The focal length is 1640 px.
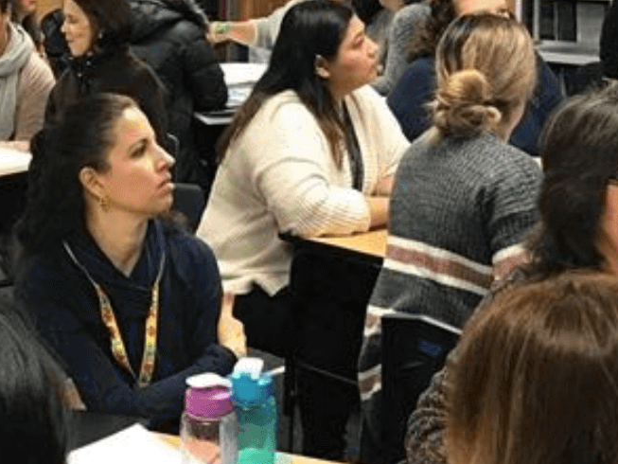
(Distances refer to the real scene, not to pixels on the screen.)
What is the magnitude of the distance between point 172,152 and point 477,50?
141 centimetres

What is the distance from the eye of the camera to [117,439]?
8.88ft

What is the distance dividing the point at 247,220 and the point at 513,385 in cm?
267

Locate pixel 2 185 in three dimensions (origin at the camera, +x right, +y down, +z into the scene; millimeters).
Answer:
(-996, -153, 5271)

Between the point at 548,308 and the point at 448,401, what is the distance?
0.19m

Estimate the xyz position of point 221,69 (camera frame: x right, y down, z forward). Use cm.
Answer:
(-34, -64, 648)

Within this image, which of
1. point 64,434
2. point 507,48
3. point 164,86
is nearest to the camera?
point 64,434

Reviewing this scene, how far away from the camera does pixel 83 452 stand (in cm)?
266

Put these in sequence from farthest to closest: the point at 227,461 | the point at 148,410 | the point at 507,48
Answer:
the point at 507,48, the point at 148,410, the point at 227,461

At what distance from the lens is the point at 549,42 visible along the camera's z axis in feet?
29.3

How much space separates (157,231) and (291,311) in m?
1.06

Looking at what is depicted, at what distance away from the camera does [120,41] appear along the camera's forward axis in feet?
18.1

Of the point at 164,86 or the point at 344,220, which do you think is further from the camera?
the point at 164,86

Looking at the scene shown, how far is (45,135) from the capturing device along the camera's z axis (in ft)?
11.2

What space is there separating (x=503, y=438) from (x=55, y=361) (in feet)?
1.92

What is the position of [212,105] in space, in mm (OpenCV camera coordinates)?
(-366, -481, 6234)

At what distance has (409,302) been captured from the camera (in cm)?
364

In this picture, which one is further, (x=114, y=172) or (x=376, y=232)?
(x=376, y=232)

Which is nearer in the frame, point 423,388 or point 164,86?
point 423,388

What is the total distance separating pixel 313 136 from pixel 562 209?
152cm

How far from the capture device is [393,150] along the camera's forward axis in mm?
4678

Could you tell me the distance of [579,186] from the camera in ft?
9.25

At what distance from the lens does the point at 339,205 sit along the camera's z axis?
4.21m
